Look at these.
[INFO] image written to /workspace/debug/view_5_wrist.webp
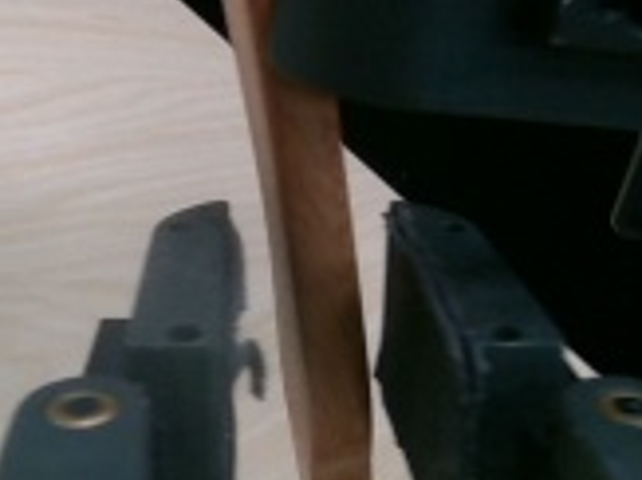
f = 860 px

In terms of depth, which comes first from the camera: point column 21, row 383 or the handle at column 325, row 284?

the handle at column 325, row 284

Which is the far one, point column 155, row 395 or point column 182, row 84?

point column 182, row 84

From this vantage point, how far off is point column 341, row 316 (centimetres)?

about 9.3 centimetres

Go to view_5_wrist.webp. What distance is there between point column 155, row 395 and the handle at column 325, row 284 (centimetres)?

about 2.3 centimetres

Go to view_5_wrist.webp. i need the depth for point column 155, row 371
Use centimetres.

about 7.7 centimetres

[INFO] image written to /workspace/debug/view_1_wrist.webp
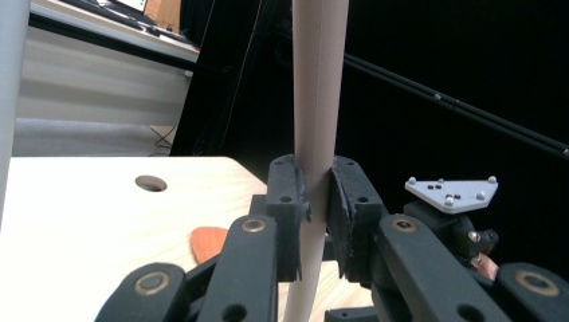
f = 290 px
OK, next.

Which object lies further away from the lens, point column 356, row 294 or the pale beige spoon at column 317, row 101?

point column 356, row 294

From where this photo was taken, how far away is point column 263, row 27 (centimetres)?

about 130.1 centimetres

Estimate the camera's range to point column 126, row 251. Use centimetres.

about 32.4 centimetres

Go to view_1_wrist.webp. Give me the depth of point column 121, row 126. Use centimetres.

about 189.1 centimetres

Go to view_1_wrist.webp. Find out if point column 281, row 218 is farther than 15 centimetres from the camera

no

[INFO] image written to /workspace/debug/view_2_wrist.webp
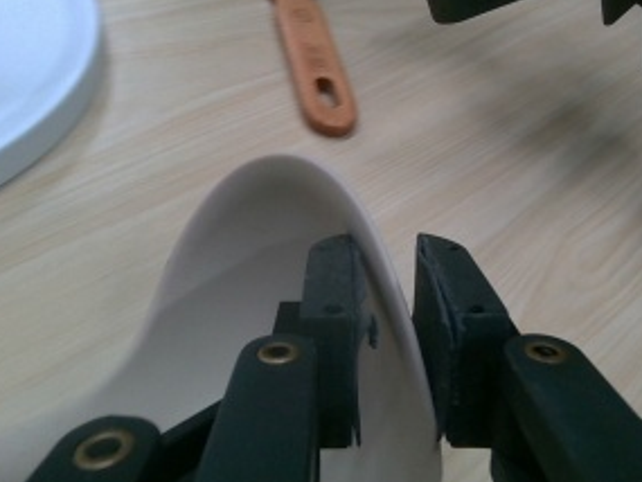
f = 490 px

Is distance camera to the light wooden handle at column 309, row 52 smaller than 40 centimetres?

yes

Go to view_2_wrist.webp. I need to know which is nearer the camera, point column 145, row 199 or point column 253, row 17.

point column 145, row 199

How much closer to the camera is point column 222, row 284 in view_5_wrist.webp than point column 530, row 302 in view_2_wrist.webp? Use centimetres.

8.9 centimetres

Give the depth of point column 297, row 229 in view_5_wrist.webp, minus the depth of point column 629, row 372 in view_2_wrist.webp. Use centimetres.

-8.3 centimetres

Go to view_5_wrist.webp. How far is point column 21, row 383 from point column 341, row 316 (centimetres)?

about 14.9 centimetres

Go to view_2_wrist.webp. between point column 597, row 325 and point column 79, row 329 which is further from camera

point column 597, row 325

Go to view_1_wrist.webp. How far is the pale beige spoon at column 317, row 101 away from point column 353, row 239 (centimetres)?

about 4.1 centimetres

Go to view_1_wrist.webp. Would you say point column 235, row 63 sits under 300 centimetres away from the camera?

yes

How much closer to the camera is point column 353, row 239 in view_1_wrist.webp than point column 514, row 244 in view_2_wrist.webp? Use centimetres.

11.6 centimetres

